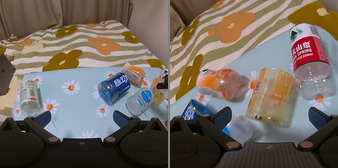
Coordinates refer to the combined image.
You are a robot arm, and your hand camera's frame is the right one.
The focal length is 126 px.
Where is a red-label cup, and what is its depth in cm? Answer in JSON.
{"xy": [310, 59], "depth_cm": 17.1}
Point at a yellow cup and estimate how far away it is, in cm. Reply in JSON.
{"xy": [271, 98], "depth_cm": 16.9}
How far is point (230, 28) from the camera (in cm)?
67.5
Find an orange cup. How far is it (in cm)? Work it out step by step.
Pixel: (220, 84)
Edges: (219, 98), (226, 68)
Apparent size = sqrt((226 - 219)**2 + (98 - 68)**2) = 31 px
Physical size ~ 5.5 cm
Distance from the camera = focal length * physical size / apparent size = 126 * 5.5 / 31 = 22.4 cm
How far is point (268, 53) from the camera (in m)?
0.277
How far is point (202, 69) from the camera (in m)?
0.558
